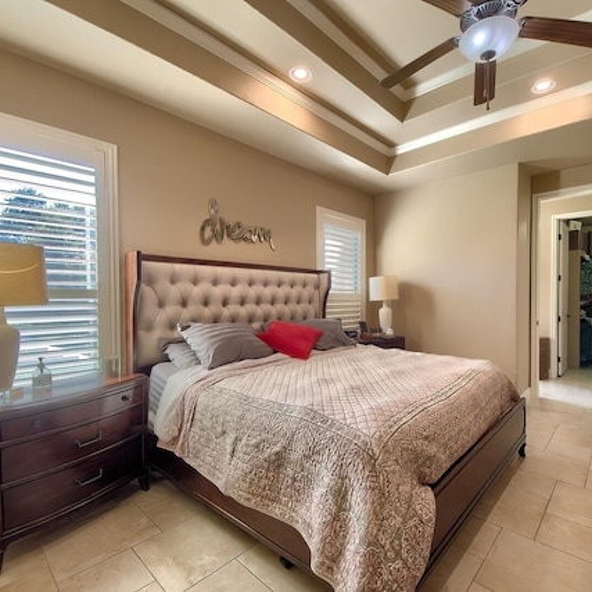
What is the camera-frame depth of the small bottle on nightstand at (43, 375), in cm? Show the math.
Edge pixels: (40, 357), (40, 389)
Actual size across the line of sight ≈ 18.3 cm
Size in pixels = 389 − 357 = 32 px
Focal length ≈ 330 px
Depth = focal length × actual size / size in pixels = 330 × 18.3 / 32 = 188.7 cm
